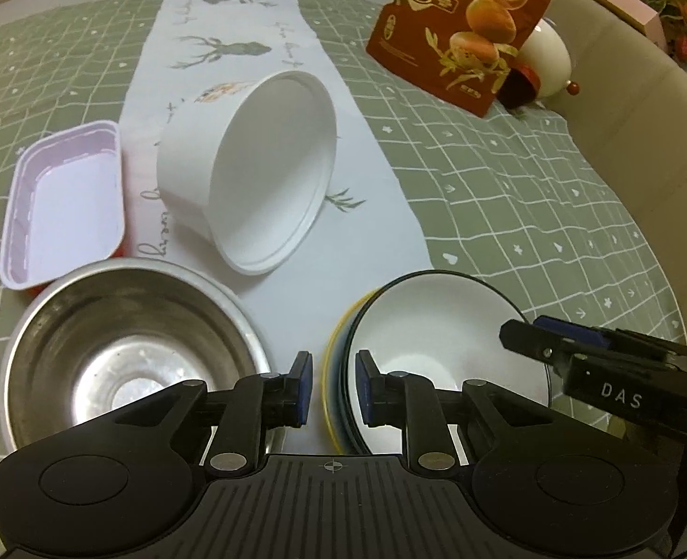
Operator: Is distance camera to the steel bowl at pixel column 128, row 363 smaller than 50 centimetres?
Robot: yes
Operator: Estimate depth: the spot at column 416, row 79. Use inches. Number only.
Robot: 20.7
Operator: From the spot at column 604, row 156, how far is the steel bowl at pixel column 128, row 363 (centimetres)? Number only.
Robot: 85.3
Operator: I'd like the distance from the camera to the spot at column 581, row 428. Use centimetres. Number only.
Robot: 6.3
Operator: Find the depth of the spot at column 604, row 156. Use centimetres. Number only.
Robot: 57.0
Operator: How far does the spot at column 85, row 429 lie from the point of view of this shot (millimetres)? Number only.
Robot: 59
